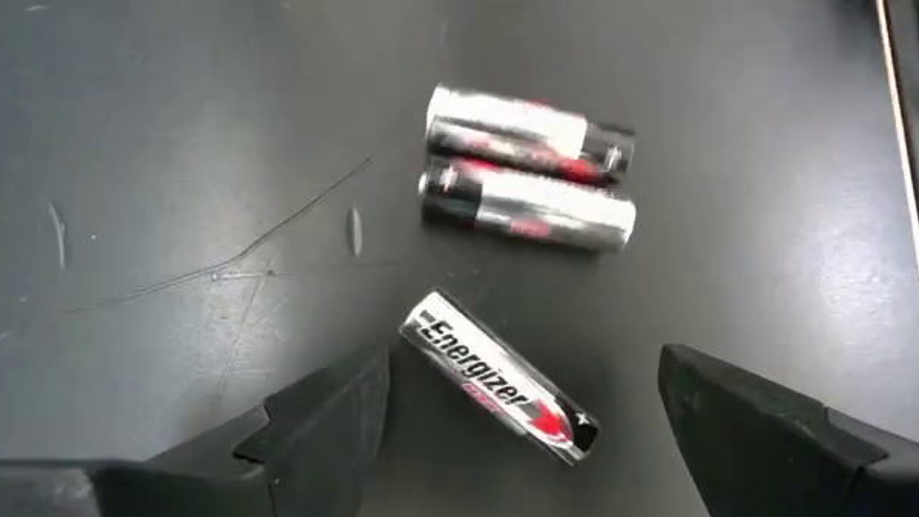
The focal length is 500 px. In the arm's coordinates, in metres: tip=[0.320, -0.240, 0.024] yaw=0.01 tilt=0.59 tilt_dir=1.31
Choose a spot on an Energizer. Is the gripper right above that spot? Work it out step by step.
Energizer: at (497, 381)
Going straight down, the gripper lands at: (521, 368)
Error right in the image ~ -0.006 m
Error up in the image ~ -0.003 m
Image right, in the arm's axes = (cos(yaw), sin(yaw)) = (cos(0.01), sin(0.01)) = (1.000, 0.010)
Image up, in the arm's axes = (-sin(yaw), cos(yaw)) = (-0.010, 1.000)
Move = error right * image right + error up * image up = -0.006 * (1.000, 0.010) + (-0.003) * (-0.010, 1.000) = (-0.006, -0.003) m
Goal = tip + move = (0.320, -0.240) + (-0.006, -0.003) = (0.314, -0.243) m
Length of the move = sqrt((-0.006)**2 + (-0.003)**2) = 0.007 m
Lined up (within 0.02 m)? 0.007 < 0.02, so yes
